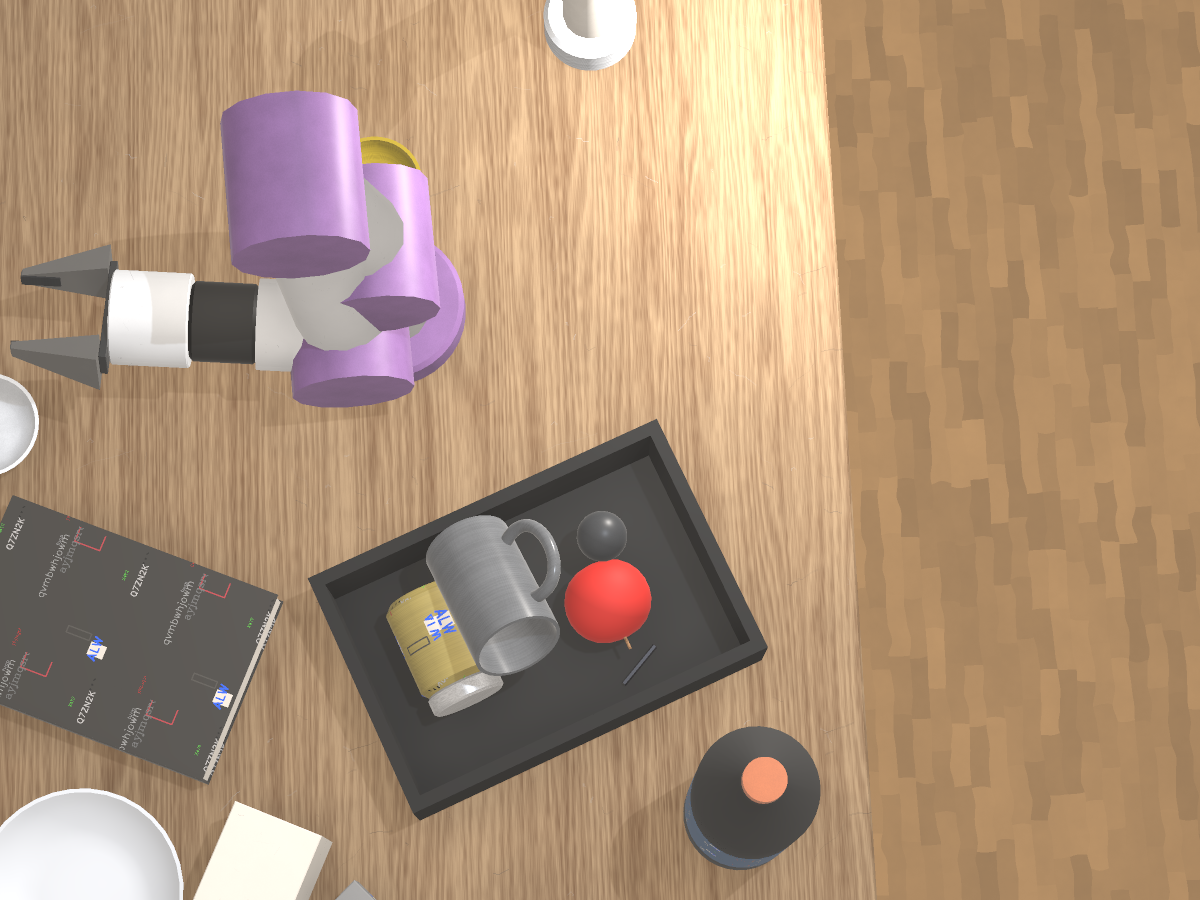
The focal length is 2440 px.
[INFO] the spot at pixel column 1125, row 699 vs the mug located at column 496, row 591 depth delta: 90 centimeters
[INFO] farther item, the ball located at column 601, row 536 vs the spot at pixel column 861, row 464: The spot at pixel column 861, row 464
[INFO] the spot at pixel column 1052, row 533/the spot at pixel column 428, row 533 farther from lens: The spot at pixel column 1052, row 533
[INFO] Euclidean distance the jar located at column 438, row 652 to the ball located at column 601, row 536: 15 centimeters
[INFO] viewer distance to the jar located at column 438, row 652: 189 centimeters
